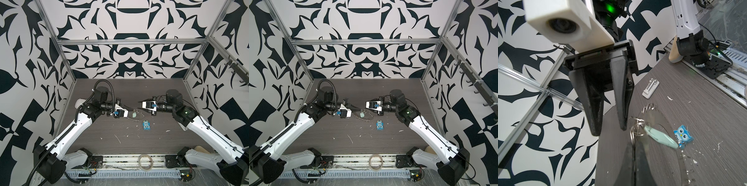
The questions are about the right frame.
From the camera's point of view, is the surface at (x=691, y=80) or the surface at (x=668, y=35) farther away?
the surface at (x=668, y=35)

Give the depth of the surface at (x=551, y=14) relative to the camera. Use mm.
74 mm

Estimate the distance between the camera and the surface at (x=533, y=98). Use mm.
682 mm

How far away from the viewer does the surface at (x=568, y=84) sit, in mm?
767 mm

